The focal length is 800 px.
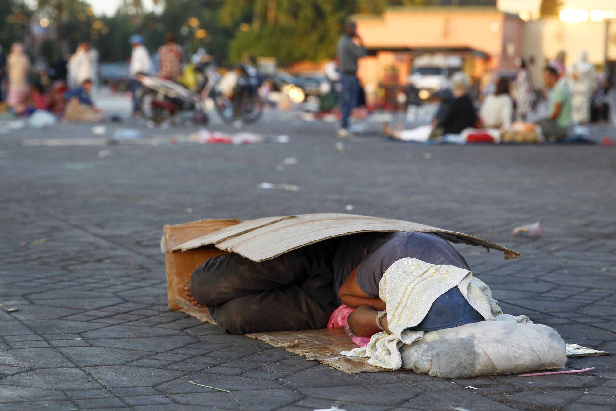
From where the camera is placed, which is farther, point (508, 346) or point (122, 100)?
point (122, 100)

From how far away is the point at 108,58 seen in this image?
253 ft

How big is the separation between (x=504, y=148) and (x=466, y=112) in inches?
42.6

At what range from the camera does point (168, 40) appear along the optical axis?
17156mm

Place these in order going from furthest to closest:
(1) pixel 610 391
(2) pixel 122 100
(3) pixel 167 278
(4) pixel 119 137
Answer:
1. (2) pixel 122 100
2. (4) pixel 119 137
3. (3) pixel 167 278
4. (1) pixel 610 391

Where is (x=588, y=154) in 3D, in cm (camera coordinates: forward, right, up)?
(1197, 417, 75)

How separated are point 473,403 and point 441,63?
34936 millimetres

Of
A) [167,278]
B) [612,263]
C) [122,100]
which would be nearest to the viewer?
[167,278]

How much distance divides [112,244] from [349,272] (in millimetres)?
2501

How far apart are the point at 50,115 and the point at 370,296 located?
1571cm

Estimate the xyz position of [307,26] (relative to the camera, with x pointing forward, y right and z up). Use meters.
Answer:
(49.12, -0.05, 10.90)

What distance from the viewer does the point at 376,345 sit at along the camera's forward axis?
2982 mm

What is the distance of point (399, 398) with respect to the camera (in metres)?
2.61

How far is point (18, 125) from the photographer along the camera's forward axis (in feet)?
54.7

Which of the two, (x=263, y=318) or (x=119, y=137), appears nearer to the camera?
(x=263, y=318)

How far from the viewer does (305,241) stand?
10.4 feet

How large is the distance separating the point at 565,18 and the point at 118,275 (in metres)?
42.7

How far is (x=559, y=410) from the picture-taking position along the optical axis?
2.50 meters

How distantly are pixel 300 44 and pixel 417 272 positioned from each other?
4818 cm

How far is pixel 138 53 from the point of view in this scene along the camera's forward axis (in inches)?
714

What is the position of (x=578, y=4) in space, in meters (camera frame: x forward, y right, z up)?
(42.56, 14.31, 10.63)

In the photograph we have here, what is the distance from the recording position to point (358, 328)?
10.5ft
